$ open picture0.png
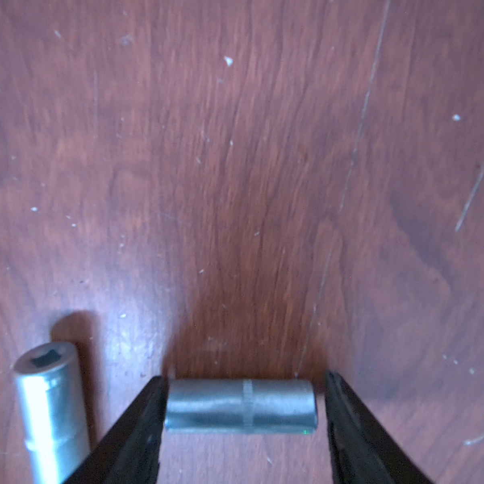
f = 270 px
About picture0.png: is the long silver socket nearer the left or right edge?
left
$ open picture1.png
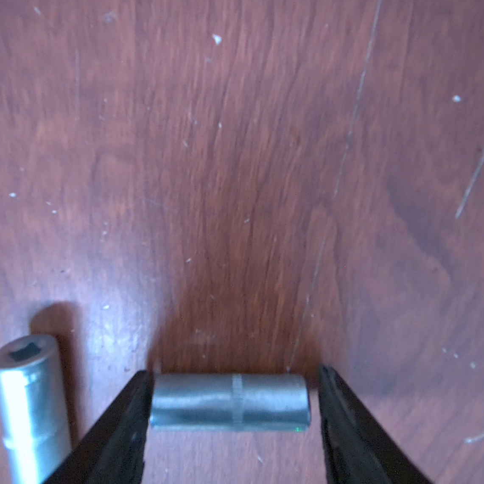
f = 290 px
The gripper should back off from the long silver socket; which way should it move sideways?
right
